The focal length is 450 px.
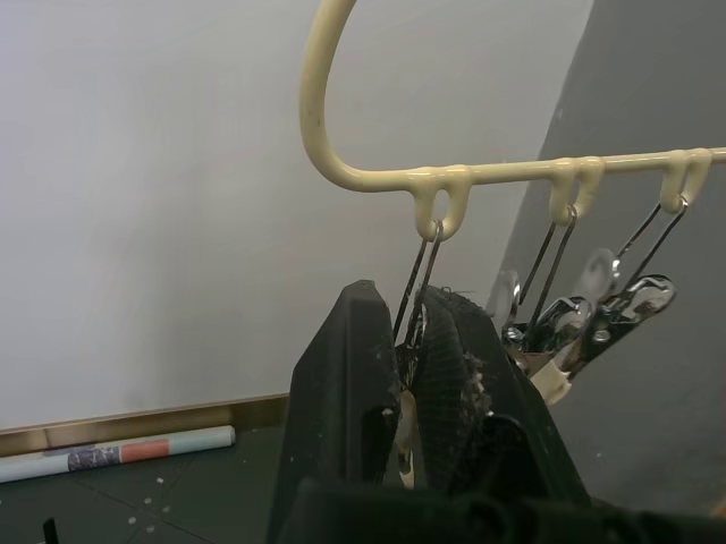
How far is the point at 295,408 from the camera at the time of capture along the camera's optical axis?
68mm

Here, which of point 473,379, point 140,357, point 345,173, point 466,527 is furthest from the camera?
point 140,357

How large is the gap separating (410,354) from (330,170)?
0.047 m

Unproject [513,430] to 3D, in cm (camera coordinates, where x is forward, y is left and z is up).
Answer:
(6.3, -2.1, -2.3)

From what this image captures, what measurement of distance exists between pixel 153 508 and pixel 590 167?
1.020 meters

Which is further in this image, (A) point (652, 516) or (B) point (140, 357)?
(B) point (140, 357)

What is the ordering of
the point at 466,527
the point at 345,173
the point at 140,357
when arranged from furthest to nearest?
1. the point at 140,357
2. the point at 345,173
3. the point at 466,527

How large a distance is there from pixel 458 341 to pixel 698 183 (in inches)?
4.58

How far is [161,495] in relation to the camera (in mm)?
895

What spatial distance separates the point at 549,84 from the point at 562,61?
0.041 metres

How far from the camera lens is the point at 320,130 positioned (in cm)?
9.9

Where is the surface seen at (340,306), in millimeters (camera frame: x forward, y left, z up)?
(85, 4, -7)

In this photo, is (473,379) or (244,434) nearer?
(473,379)

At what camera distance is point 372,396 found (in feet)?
0.209

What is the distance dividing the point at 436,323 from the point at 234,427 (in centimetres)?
106.6

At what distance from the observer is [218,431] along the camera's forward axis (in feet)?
3.305

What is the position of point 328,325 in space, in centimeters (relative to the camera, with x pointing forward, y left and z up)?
(8.2, 0.6, -1.0)

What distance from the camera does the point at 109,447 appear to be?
936 millimetres

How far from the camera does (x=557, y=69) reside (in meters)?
0.792

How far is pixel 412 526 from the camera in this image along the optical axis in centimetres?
4.8

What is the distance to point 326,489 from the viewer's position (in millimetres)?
51

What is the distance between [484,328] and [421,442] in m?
0.024

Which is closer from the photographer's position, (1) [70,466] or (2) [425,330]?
(2) [425,330]
